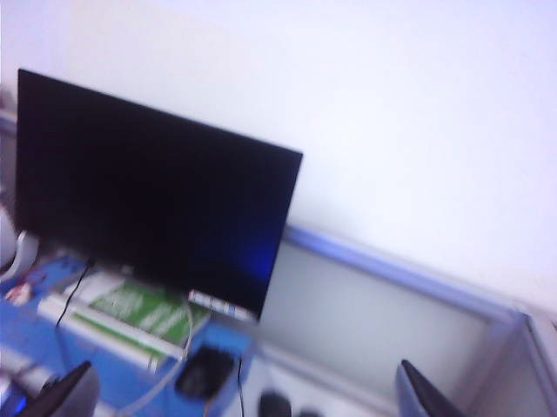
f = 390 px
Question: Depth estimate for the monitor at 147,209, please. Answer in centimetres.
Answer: Approx. 69.8 cm.

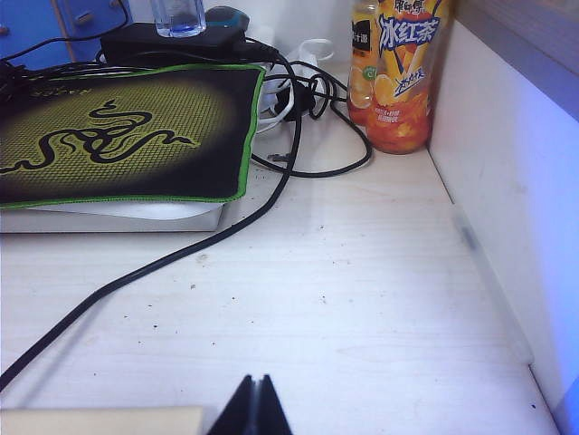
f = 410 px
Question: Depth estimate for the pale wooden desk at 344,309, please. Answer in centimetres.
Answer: Approx. 28.0 cm.

